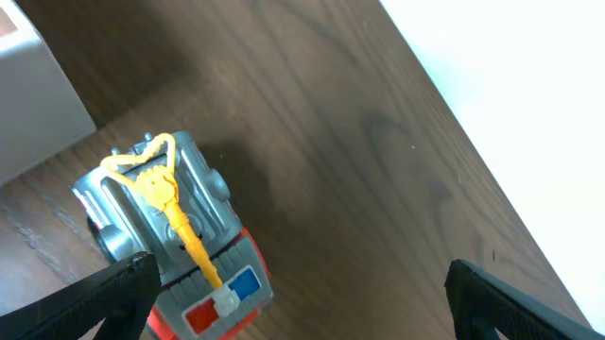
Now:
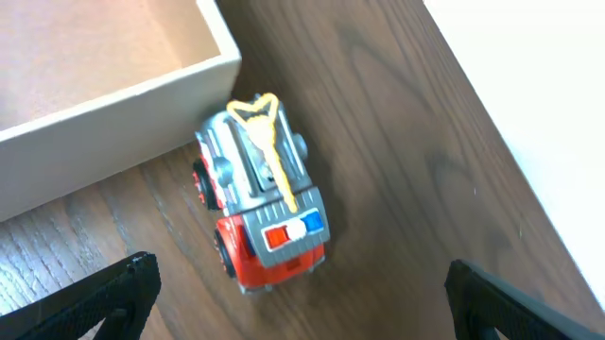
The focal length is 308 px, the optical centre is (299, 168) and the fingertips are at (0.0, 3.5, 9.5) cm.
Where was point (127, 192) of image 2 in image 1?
out of view
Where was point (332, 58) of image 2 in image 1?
[235, 15]
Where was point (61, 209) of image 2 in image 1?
out of view
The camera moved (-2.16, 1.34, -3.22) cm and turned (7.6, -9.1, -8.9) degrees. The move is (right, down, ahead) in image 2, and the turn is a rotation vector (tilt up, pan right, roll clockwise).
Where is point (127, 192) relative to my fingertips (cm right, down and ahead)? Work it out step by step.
Same point in image 1: out of view, so can't triangulate
Estimated depth ~ 18.7 cm
Right of the camera ~ -10.6 cm
Down from the camera ~ 1.4 cm
Offset = (right, down, depth) - fingertips = (-10.6, 1.4, 18.7) - (0.0, 3.5, 9.5) = (-10.6, -2.1, 9.2) cm
Would the fingertips close on that exact spot? no
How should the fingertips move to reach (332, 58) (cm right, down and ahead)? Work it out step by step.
Same point in image 1: (235, 15)
Lens distortion: small
Corrected for the turn = (235, 15) rotated by (-7.6, 9.1, 8.9) degrees = (306, 61)
Disparity in x = 306 - 332 = -26 px
Pixels from centre = 306 - 299 = 7 px
Depth = (focal length * move right - pixels from centre * move ahead) / disparity = (308 * (-2.16) - 7 * (-3.22)) / (-26) = (-665.28 - (-22.54)) / (-26) = -642.74 / (-26) = 24.7 cm
Right of the camera = (x - centre x) * depth / focal length = (332 - 299) * 24.7 / 308 = 2.6 cm
Down from the camera = (y - centre y) * depth / focal length = (58 - 168) * 24.7 / 308 = -8.8 cm
Offset = (right, down, depth) - fingertips = (2.6, -8.8, 24.7) - (0.0, 3.5, 9.5) = (2.6, -12.3, 15.2) cm
Would the fingertips close on that exact spot? no
